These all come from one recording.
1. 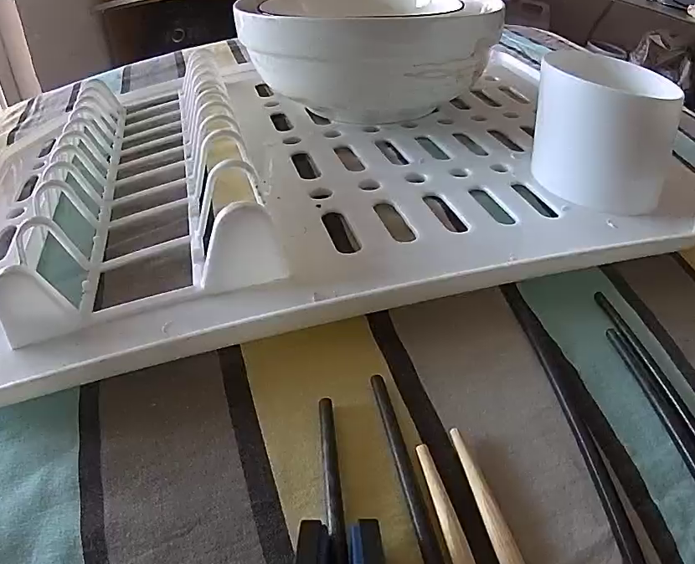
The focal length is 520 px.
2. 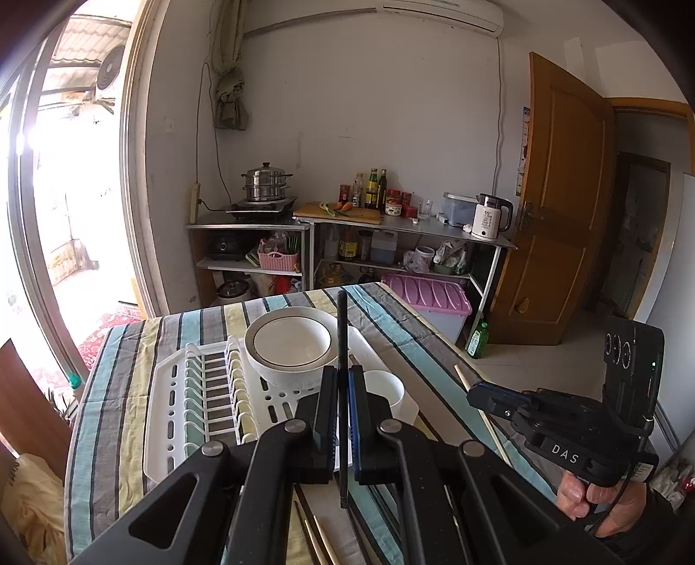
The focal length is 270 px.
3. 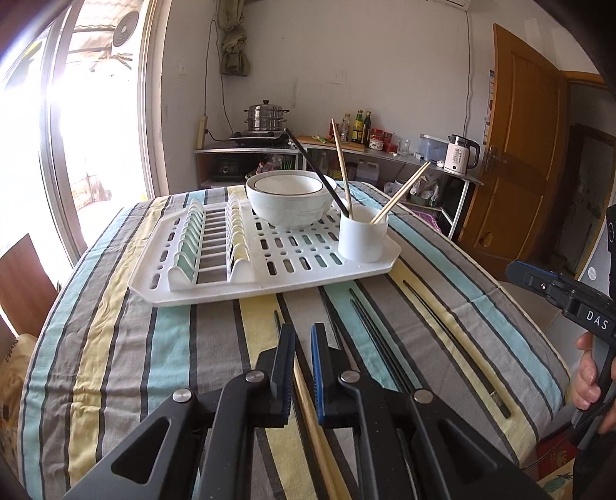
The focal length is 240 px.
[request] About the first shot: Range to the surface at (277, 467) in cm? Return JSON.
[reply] {"estimate_cm": 13.5}
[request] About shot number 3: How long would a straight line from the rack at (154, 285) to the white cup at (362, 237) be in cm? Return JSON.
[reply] {"estimate_cm": 27.8}
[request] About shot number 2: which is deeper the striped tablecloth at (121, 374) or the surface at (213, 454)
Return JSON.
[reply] {"estimate": "striped tablecloth at (121, 374)"}
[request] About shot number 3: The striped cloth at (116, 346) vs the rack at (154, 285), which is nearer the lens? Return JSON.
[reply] {"estimate": "striped cloth"}
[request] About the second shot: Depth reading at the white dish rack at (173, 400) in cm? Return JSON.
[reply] {"estimate_cm": 33.9}
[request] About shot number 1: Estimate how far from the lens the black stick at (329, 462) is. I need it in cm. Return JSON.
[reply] {"estimate_cm": 13.5}
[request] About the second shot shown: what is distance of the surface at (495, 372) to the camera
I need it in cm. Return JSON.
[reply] {"estimate_cm": 141.4}
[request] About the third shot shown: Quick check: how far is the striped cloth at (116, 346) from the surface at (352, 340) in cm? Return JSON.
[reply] {"estimate_cm": 26.0}
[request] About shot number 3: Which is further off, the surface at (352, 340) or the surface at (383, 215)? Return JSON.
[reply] {"estimate": "surface at (383, 215)"}
